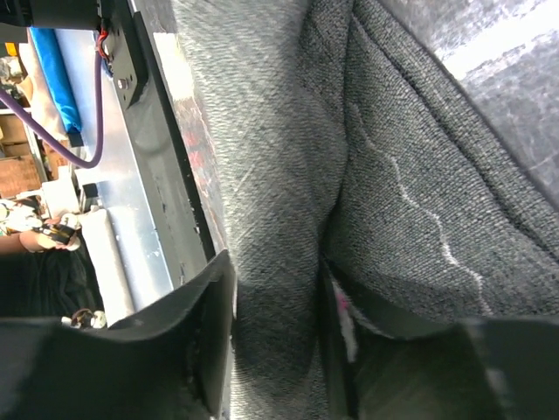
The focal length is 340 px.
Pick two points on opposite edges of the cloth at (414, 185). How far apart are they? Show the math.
Physical size: about 8.2 cm
Edges: (224, 213), (520, 170)
Apparent size = sqrt((520 - 224)^2 + (213 - 170)^2) = 299 px
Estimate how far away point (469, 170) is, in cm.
9.0
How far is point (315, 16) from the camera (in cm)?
10.5
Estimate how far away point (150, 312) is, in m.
0.08
